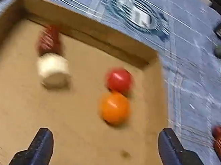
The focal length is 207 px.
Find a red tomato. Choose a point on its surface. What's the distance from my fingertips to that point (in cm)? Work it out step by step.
Where the fingertips would meet: pixel (106, 131), depth ≈ 13.1 cm
Red tomato: pixel (119, 80), depth ≈ 23.5 cm
Ahead = object depth − fingertip depth = 23.5 − 13.1 = 10.4 cm
Right of the fingertips ≈ 1.5 cm
Down from the fingertips ≈ -3.2 cm
Straight-line distance = √(ahead² + right² + down²) = √(10.4² + 1.5² + (-3.2)²) = 11.0 cm
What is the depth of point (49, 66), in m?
0.19
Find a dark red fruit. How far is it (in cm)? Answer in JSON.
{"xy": [49, 40], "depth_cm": 21.6}
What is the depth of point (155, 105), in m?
0.25
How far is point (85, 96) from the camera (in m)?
0.23
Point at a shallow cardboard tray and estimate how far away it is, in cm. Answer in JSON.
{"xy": [0, 60], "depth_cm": 20.2}
